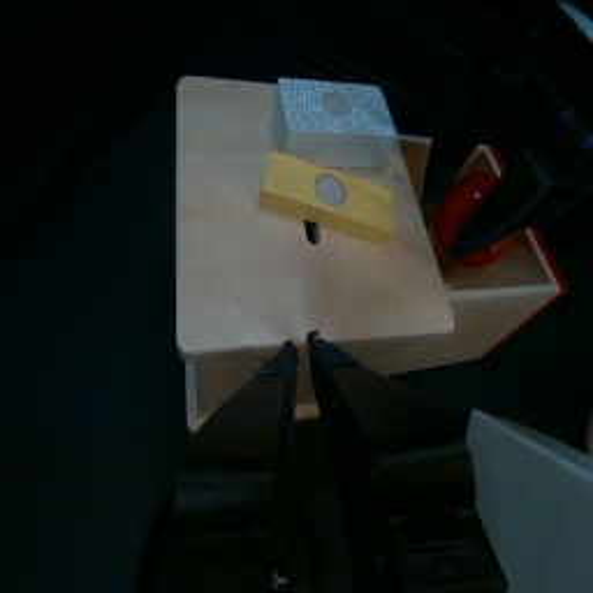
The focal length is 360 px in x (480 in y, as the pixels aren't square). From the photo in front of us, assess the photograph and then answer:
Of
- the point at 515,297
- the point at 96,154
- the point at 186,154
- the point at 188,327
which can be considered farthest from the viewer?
the point at 96,154

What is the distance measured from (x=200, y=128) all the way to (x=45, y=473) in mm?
181

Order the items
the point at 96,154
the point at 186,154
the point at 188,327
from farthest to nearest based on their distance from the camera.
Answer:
the point at 96,154, the point at 186,154, the point at 188,327

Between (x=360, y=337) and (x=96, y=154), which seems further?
(x=96, y=154)

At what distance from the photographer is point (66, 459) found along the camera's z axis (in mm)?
221

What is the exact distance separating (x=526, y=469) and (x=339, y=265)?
146mm

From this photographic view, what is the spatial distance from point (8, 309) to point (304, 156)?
218 millimetres

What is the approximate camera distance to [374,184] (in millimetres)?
223

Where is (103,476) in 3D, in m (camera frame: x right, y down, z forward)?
(-0.120, 0.082, 0.222)

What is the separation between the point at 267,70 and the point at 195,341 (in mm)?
333

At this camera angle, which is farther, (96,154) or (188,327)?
(96,154)

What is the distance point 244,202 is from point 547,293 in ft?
0.692

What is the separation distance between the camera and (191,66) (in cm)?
39.1

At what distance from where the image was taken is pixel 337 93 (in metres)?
0.219

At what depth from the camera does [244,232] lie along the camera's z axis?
7.42 inches

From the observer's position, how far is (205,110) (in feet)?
0.712

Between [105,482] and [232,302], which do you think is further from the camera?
[105,482]

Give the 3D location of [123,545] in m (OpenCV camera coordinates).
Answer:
(-0.102, 0.108, 0.211)

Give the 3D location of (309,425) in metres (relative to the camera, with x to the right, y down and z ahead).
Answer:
(0.009, 0.068, 0.263)

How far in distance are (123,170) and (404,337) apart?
26.1 cm

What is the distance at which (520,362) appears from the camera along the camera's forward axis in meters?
0.324

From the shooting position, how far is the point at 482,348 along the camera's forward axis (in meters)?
0.299

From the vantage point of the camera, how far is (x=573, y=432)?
0.306 metres
